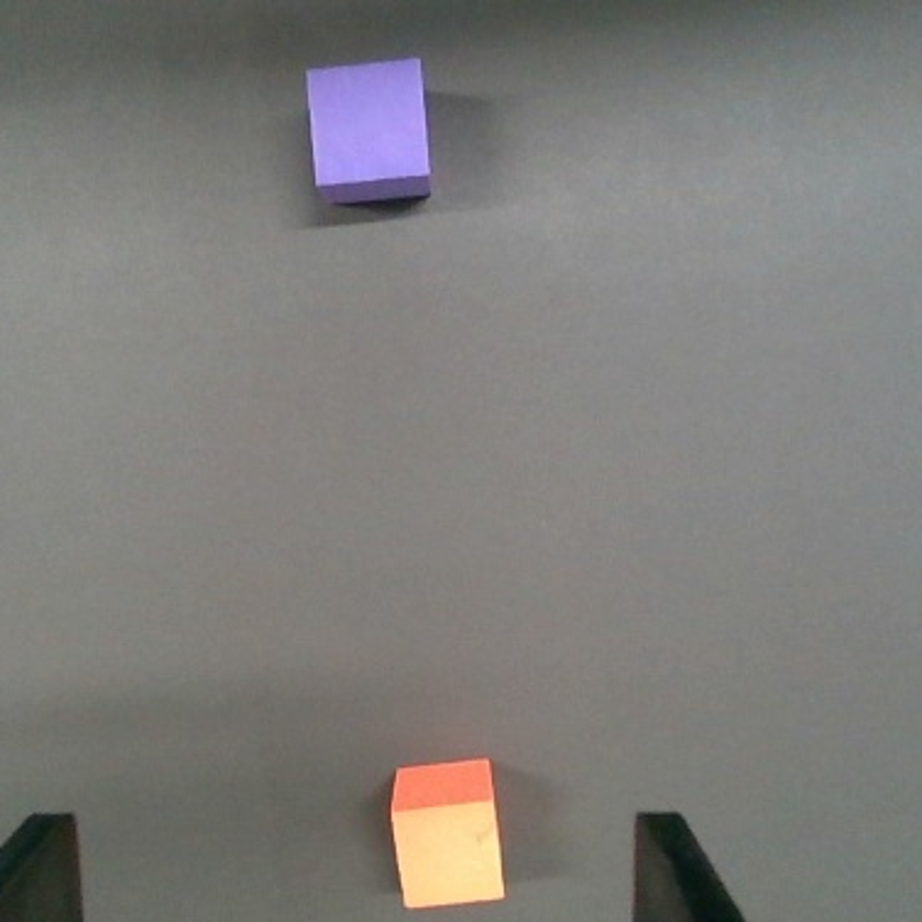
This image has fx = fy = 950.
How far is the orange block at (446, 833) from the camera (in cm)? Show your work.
Physical size ≈ 8.4 cm
Edges: (438, 763), (454, 904)
Apparent size = √((454 - 438)² + (904 - 763)²) = 142 px
Depth = focal length · physical size / apparent size = 950 · 8.4 / 142 = 56.2 cm
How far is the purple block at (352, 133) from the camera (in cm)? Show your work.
Physical size ≈ 6.1 cm
Edges: (311, 137), (425, 127)
Apparent size = √((425 - 311)² + (137 - 127)²) = 114 px
Depth = focal length · physical size / apparent size = 950 · 6.1 / 114 = 50.8 cm
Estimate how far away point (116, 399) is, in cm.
58.7
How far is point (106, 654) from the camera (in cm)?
61.3
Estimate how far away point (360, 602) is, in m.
0.60
